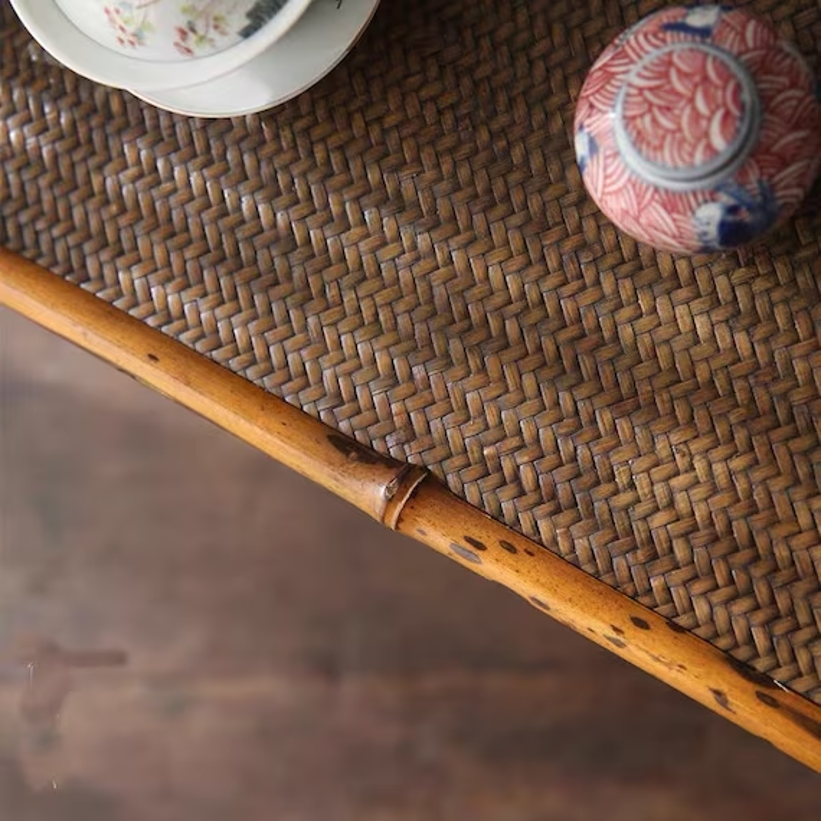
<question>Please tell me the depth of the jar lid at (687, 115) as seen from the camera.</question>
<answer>About 17.2 inches</answer>
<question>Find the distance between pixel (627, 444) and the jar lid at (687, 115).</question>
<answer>About 4.9 inches</answer>
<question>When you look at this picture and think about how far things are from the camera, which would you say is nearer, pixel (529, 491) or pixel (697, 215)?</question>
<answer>Pixel (697, 215)</answer>
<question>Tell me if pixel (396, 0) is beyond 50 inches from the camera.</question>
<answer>Nope</answer>
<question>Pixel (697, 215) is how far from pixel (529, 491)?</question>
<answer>About 4.8 inches</answer>
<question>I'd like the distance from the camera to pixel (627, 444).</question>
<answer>About 20.4 inches</answer>
